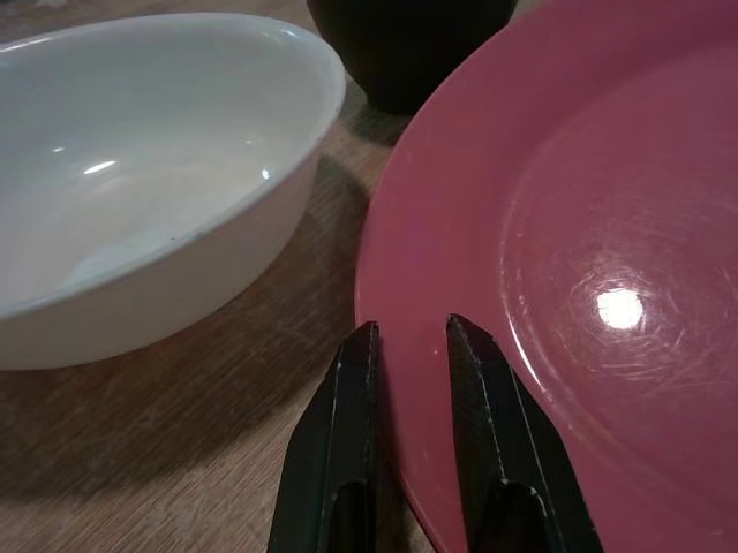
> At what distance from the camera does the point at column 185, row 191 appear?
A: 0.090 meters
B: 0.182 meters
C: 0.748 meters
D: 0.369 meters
B
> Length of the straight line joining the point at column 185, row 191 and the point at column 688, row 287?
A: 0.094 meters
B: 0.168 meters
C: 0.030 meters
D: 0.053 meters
B
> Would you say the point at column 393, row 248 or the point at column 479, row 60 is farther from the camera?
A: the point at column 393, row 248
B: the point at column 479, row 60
B
